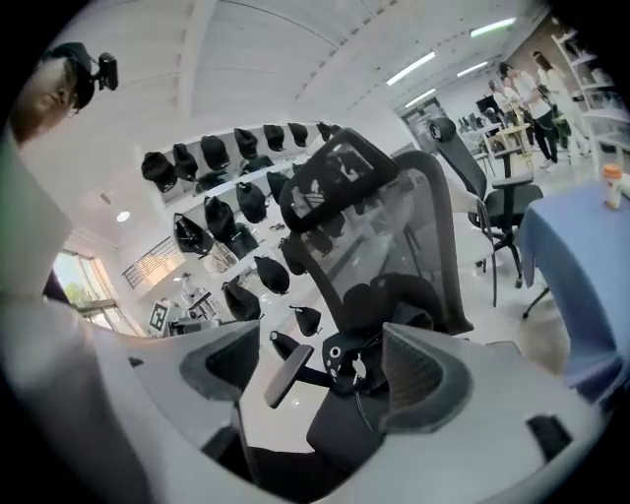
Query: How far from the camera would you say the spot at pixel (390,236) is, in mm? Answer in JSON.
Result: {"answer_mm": 372}
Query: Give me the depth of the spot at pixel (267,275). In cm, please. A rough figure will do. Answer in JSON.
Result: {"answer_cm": 74}
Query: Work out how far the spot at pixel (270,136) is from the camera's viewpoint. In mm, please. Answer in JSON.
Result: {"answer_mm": 946}
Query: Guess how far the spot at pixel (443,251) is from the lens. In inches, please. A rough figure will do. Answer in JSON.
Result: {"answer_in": 12}
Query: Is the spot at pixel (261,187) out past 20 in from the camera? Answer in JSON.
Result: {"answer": true}
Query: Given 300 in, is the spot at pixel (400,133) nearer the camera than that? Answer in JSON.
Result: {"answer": true}
